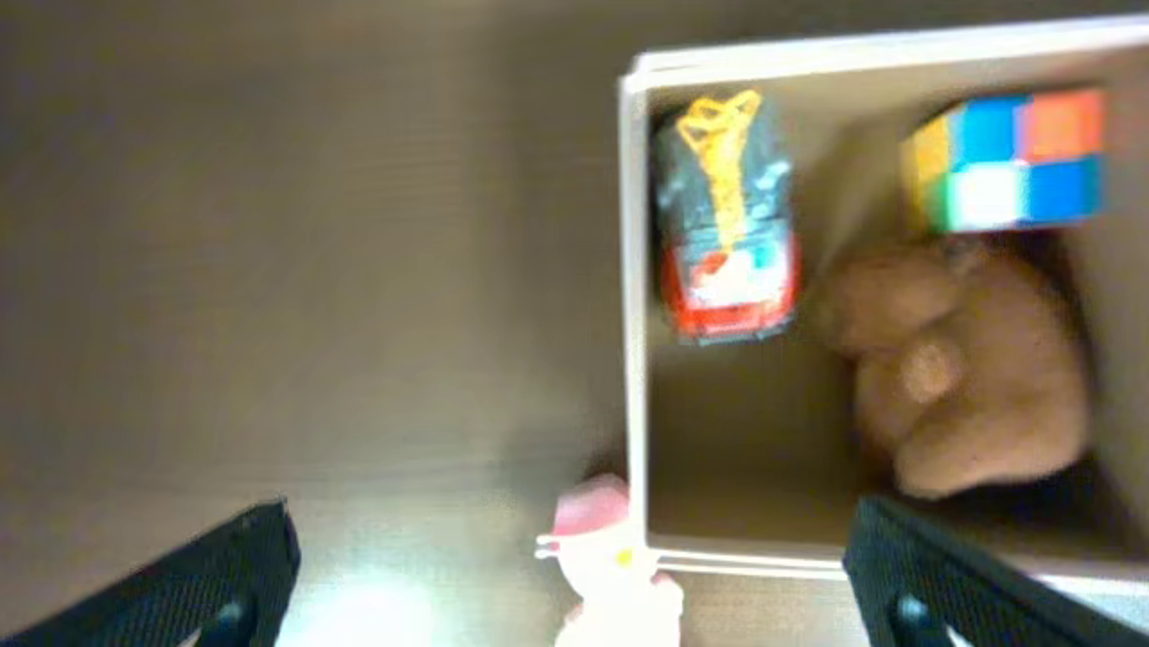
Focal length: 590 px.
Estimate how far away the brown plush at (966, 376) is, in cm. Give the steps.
True span: about 9.8 cm
Edges: (918, 243), (1004, 482)
Span in the image = sqrt((1004 - 918)^2 + (482 - 243)^2) = 254 px
Distance from the camera = focal length * true span / span in the image = 590 * 9.8 / 254 = 22.8 cm
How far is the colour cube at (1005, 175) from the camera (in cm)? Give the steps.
True span: about 5.2 cm
Edges: (1000, 97), (1010, 230)
Span in the image = sqrt((1010 - 1000)^2 + (230 - 97)^2) = 133 px
Distance from the camera = focal length * true span / span in the image = 590 * 5.2 / 133 = 23.1 cm
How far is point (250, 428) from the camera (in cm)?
36.6
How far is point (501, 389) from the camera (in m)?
0.336
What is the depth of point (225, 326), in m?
0.364
